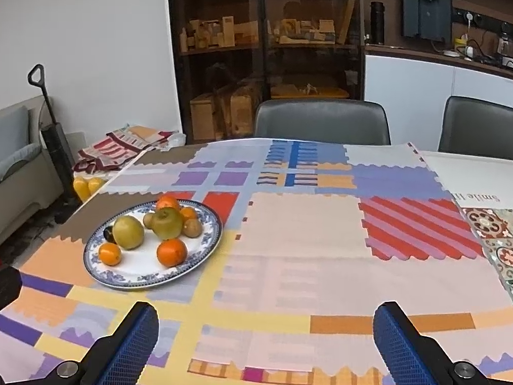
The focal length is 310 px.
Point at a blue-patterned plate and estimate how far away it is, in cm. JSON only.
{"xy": [138, 269], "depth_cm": 39.8}
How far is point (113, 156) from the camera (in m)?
1.438
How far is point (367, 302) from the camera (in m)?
0.336
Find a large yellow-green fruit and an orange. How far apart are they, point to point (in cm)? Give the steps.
Large yellow-green fruit: pixel (127, 230), depth: about 41.8 cm
Orange: pixel (172, 251), depth: about 38.3 cm
Difference across the image: about 8.4 cm
Depth difference = 41.8 - 38.3 = 3.5 cm
Distance = sqrt(difference across the image^2 + depth difference^2) = sqrt(8.4^2 + 3.5^2) = 9.1 cm
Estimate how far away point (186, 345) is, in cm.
29.8
